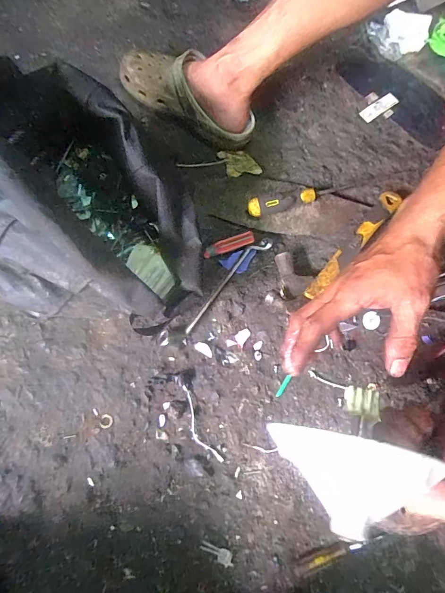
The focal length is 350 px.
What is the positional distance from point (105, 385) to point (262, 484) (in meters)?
0.261

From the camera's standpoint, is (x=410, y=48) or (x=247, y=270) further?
(x=410, y=48)

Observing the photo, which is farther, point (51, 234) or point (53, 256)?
point (53, 256)

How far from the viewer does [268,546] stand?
45.6 cm

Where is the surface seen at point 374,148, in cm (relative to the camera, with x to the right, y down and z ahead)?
(26.8, -26.1, 62.0)

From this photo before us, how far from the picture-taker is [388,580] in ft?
1.447

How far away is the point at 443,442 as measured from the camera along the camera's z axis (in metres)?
0.324

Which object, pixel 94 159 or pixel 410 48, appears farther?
pixel 410 48

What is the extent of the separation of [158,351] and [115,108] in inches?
13.01

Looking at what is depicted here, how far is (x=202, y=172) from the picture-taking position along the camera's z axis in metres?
0.610

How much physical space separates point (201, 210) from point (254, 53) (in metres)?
0.237

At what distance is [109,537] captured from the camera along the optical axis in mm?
466

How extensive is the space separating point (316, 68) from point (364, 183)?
261mm

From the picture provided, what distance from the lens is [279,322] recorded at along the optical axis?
1.774ft

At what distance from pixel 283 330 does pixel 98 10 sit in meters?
0.710

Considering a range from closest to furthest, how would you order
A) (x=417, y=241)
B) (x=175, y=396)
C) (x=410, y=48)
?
(x=417, y=241) → (x=175, y=396) → (x=410, y=48)

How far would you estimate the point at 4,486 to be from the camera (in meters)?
0.476

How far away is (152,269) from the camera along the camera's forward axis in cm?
48.8

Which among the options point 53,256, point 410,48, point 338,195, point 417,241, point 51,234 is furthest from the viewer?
point 410,48

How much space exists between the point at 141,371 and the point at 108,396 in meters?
0.058

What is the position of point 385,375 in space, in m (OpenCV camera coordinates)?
(0.238, 0.116, 0.514)

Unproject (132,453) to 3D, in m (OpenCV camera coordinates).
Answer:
(-0.126, 0.221, 0.496)

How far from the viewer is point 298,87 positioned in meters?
0.671
